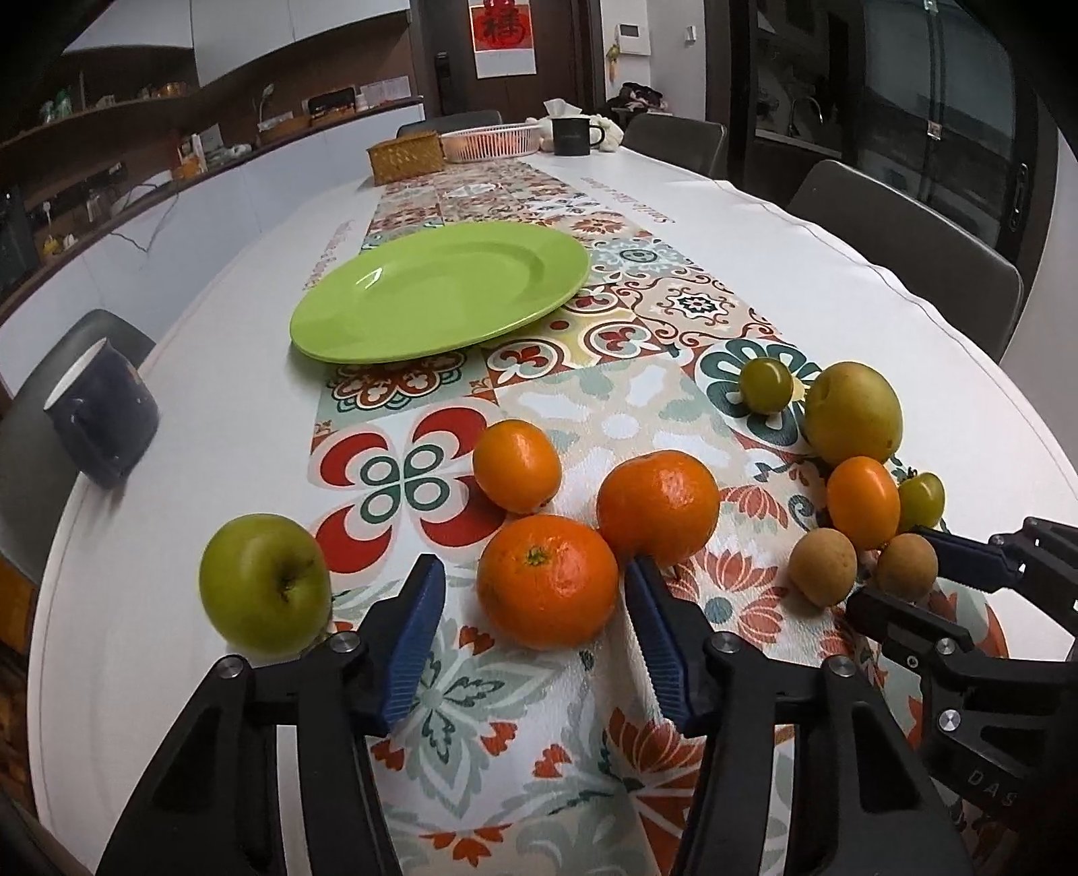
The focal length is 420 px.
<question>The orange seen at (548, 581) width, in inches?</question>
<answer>I'd put it at 1.6 inches.</answer>
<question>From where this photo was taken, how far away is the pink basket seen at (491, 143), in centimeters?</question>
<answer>74.0 centimeters.</answer>
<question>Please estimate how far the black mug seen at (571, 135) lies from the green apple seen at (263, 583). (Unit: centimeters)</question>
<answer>It's about 98.2 centimeters.</answer>
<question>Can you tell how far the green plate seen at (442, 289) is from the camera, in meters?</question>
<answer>Roughly 0.281 meters.</answer>
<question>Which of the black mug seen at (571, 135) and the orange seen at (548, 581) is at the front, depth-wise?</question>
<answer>The orange.</answer>
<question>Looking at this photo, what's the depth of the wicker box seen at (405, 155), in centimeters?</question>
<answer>Roughly 68.5 centimeters.</answer>
